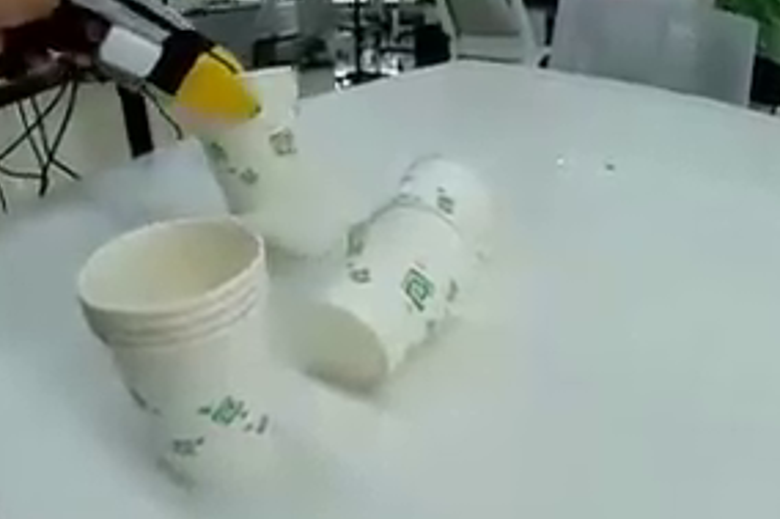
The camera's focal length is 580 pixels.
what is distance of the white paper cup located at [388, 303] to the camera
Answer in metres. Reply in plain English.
Depth: 0.273 m.
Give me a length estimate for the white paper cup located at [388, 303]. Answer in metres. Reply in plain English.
It comes to about 0.102 m.
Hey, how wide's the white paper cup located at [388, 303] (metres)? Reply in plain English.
Probably around 0.056 m.
